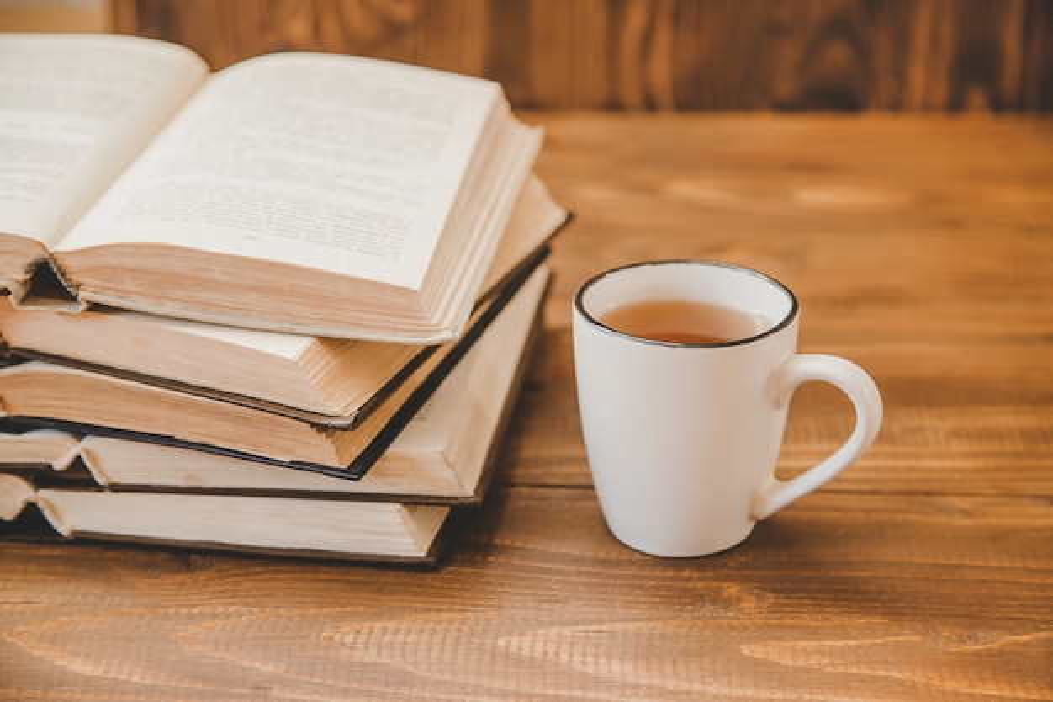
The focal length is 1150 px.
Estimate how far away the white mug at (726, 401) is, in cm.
54.7
